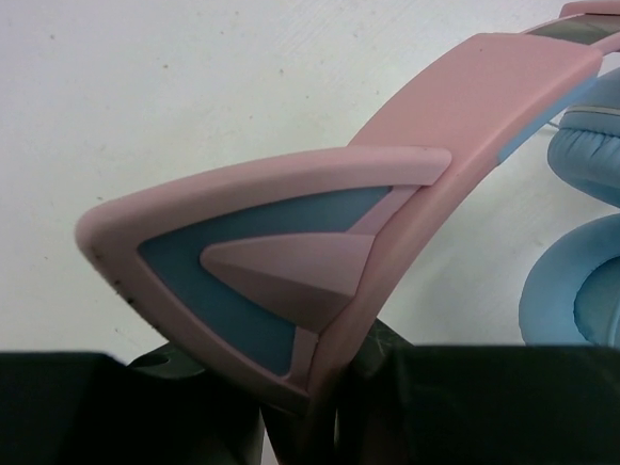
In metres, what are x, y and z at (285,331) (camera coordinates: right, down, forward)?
(-0.005, 0.018, 0.075)

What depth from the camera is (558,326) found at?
168mm

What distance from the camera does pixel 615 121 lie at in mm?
113

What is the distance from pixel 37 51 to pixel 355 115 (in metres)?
0.29

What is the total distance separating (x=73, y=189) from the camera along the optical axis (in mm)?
372

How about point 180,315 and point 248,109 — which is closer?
point 180,315

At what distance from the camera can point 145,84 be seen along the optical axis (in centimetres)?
36.4

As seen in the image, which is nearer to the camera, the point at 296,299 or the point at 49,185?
the point at 296,299

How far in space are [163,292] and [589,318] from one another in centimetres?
17.3

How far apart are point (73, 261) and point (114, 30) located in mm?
210

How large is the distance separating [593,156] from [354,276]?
0.307 ft

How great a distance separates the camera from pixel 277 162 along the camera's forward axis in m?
0.06

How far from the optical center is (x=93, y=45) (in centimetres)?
36.7

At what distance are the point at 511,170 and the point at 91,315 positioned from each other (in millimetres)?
385

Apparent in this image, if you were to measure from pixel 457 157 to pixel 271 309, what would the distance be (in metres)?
0.04

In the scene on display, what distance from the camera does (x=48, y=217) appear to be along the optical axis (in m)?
0.38

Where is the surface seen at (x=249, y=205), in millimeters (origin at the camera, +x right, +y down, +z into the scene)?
(-9, -4, 63)

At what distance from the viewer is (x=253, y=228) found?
66mm

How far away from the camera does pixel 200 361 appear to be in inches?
2.73

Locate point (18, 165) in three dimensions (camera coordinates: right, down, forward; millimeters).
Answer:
(-267, -61, 377)

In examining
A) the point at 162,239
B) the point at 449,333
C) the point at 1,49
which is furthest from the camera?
the point at 1,49

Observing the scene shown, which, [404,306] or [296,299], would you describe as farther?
[404,306]

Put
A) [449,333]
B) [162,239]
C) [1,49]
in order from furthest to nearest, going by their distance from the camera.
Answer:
[1,49], [449,333], [162,239]
